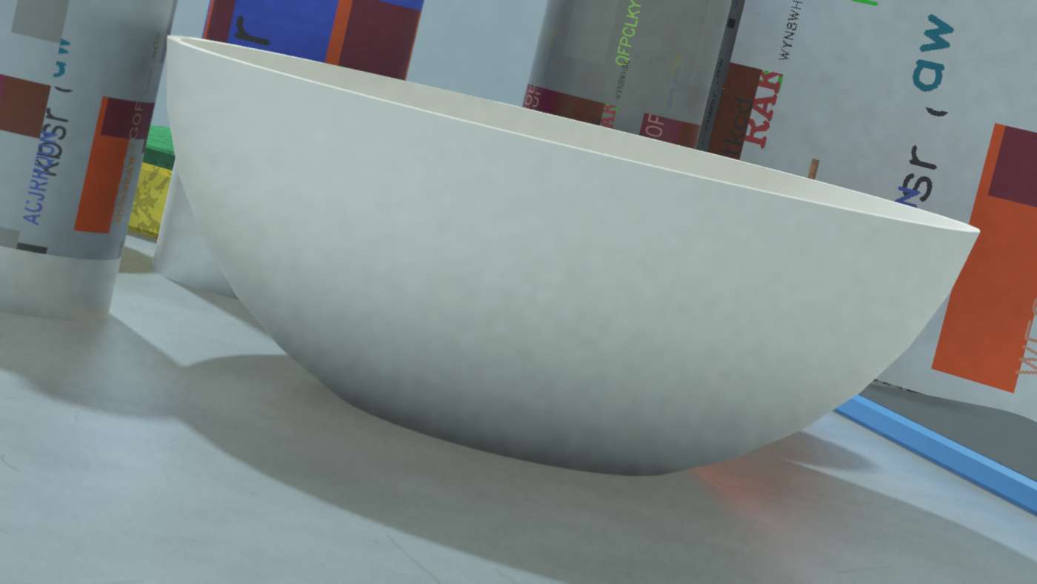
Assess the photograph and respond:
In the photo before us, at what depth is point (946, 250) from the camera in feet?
1.56

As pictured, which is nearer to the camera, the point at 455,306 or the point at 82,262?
the point at 455,306

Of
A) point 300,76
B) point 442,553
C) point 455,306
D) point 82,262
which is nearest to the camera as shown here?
point 442,553

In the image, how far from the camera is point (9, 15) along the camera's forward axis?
51.0 centimetres

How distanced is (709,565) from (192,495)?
0.10 m

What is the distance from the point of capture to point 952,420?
0.68 meters

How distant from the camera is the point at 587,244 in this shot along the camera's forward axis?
43.3 centimetres

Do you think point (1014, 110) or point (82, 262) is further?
point (1014, 110)

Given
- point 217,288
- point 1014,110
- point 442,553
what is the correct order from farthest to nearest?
point 1014,110 → point 217,288 → point 442,553

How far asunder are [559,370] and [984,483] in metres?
0.20

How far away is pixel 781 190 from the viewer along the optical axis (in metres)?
0.59

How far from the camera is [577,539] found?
42.1 cm

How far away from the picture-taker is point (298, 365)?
54.3 cm

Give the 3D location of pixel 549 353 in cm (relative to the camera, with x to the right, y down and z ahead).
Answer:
(0.6, 1.2, 44.8)

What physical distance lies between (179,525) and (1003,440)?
35.4 centimetres

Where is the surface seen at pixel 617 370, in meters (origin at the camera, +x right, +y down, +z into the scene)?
(0.020, 0.016, 0.451)

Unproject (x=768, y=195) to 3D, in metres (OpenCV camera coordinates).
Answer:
(0.048, -0.019, 0.435)

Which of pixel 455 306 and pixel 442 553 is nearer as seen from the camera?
pixel 442 553

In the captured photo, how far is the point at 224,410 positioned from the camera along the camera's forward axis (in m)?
0.47

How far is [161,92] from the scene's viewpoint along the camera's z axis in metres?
4.31

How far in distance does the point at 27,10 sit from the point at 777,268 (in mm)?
185

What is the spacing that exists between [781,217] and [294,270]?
0.10 meters
